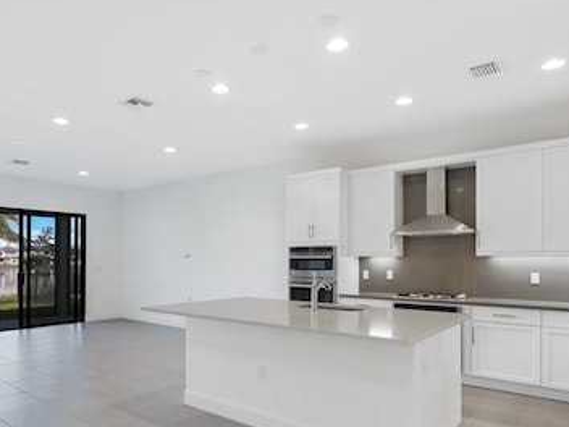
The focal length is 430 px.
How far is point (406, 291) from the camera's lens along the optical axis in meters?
5.60

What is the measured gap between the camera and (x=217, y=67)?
3.50 meters

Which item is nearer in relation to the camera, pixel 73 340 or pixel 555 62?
pixel 555 62

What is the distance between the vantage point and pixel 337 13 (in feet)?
9.36

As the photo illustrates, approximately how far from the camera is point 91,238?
864cm

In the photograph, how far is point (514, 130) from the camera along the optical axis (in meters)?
5.19

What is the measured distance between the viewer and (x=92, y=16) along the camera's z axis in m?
2.71

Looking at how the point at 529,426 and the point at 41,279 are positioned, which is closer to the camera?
the point at 529,426

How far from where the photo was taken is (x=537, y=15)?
9.93 feet

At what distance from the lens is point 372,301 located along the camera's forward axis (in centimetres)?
530

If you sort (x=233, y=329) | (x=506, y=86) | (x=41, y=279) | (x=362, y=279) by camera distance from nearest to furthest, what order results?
(x=233, y=329), (x=506, y=86), (x=362, y=279), (x=41, y=279)

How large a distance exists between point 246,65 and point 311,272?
3.13 metres

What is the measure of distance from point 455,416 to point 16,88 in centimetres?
458

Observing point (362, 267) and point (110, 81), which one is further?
point (362, 267)

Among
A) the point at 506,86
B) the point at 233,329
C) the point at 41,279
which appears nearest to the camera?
the point at 233,329

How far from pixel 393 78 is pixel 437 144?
1971mm

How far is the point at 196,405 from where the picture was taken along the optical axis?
143 inches

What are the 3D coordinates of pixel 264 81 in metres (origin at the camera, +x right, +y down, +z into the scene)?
(-0.20, -1.09, 3.81)

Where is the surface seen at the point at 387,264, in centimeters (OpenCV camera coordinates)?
(129, 69, 579)

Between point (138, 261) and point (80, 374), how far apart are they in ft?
14.7

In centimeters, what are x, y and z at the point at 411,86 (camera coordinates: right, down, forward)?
(107, -108, 409)

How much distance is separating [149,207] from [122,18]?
641 cm

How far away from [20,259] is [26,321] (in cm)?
117
